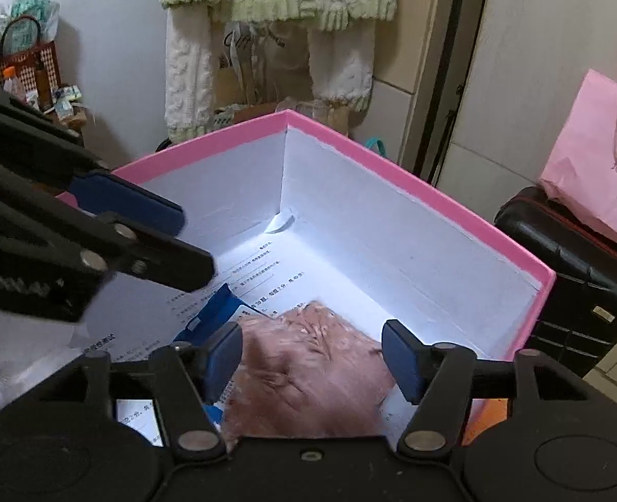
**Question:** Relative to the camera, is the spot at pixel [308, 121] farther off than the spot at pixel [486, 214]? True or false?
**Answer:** false

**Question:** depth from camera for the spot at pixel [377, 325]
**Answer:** 26.6 cm

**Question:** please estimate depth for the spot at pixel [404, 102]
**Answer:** 101.1 cm

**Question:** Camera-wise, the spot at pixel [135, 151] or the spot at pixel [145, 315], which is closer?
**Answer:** the spot at pixel [145, 315]

